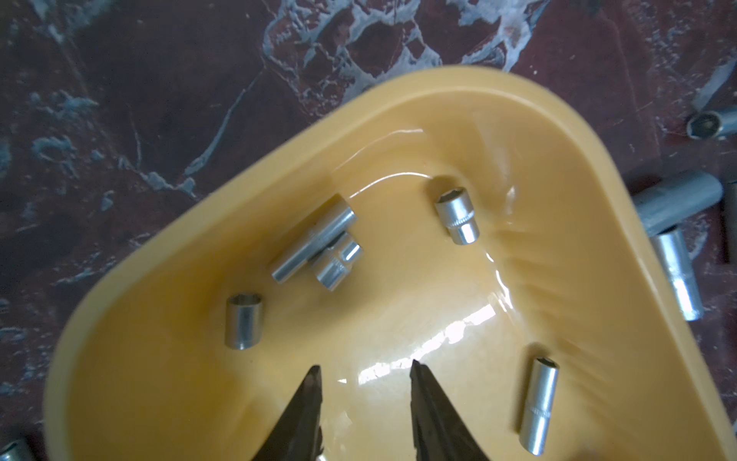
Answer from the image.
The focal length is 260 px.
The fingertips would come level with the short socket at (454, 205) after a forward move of forty-seven millimetres.
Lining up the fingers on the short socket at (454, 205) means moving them thirty-nine millimetres right and forty-four millimetres up.
